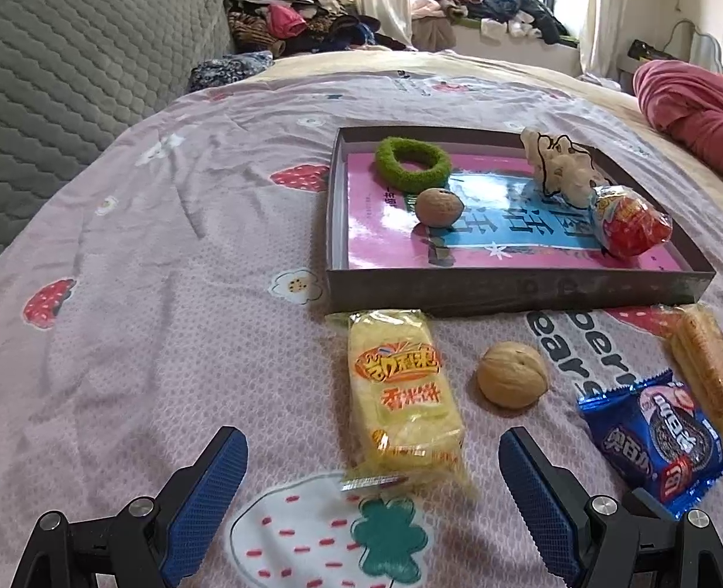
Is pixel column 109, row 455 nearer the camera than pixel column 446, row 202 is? yes
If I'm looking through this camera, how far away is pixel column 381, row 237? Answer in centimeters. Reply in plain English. 25.4 centimetres, roughly.
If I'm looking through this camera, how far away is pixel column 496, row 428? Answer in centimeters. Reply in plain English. Roughly 14.8 centimetres from the viewpoint.
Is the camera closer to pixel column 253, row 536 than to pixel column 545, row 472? no
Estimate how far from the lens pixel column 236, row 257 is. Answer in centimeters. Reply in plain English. Approximately 24.5 centimetres.
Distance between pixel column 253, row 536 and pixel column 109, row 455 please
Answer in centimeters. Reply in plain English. Just about 8.4 centimetres.
